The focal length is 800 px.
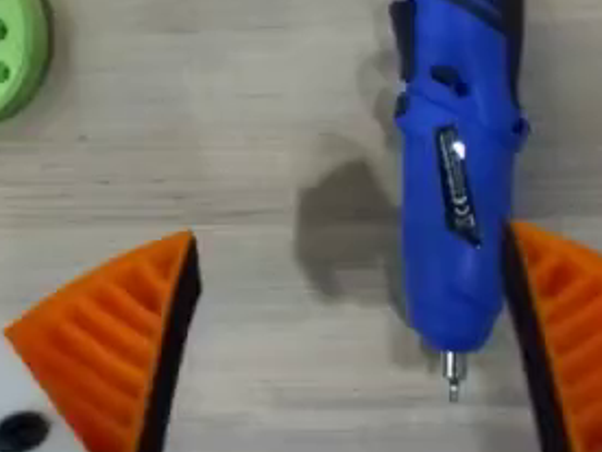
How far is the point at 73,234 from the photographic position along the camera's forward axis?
1.287 feet

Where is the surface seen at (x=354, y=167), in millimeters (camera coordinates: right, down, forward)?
(25, -27, 369)

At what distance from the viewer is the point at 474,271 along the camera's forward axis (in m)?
0.323

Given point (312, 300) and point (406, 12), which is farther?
point (312, 300)

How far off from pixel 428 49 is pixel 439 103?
23 mm

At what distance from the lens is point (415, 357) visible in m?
0.375

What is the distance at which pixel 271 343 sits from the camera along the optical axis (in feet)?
1.260

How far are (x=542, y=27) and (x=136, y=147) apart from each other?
19.5cm

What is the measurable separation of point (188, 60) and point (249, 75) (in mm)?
30

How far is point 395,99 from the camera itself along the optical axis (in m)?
0.362

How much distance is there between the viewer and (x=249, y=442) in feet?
1.283

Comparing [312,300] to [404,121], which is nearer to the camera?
[404,121]

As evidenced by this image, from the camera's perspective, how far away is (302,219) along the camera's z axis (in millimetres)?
375

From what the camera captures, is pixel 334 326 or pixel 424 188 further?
pixel 334 326

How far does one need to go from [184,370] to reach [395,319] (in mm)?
106

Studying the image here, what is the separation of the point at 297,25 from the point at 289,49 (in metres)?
0.012

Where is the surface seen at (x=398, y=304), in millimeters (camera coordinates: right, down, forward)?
(46, 37, 373)

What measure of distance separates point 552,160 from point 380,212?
0.081 metres

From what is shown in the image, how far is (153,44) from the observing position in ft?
1.232

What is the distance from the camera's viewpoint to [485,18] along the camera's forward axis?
0.317 m

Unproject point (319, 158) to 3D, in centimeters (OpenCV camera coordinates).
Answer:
(0.9, -3.2, 37.1)
